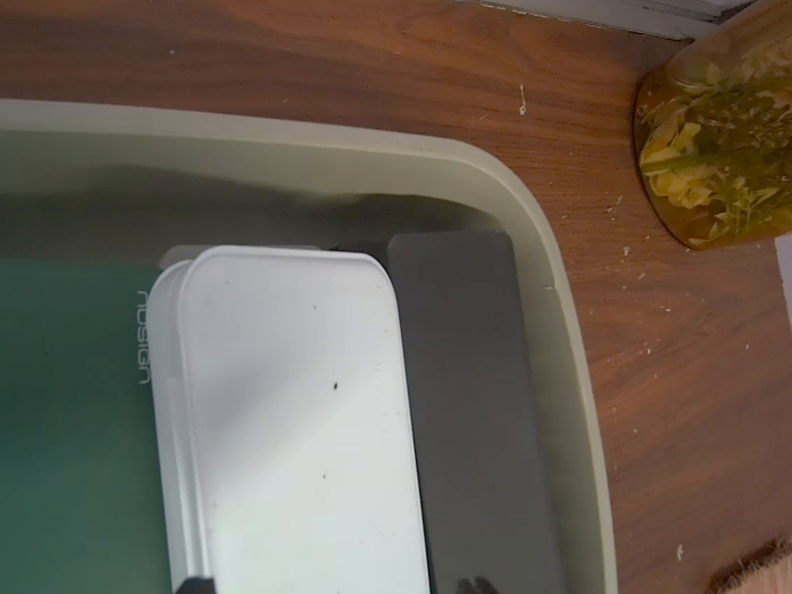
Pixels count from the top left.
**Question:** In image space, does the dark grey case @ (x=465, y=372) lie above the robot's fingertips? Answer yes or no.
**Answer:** Yes.

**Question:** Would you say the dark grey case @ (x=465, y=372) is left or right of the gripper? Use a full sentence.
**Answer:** From the hand's current position, the dark grey case @ (x=465, y=372) is to the right.

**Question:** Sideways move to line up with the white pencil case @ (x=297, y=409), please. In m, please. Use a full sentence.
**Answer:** The lateral offset of the white pencil case @ (x=297, y=409) from the gripper fingertips is 0.013 m left.

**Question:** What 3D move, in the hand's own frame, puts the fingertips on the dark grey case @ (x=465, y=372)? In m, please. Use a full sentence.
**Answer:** Measured from the fingertips in the gripper frame, the dark grey case @ (x=465, y=372) lies 0.053 m right, 0.023 m down and 0.101 m forward.

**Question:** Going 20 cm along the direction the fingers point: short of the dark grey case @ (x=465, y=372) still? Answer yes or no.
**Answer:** No

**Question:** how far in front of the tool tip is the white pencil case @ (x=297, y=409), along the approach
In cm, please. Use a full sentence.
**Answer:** The fingertips would draw even with the white pencil case @ (x=297, y=409) after a forward move of 6.3 cm.

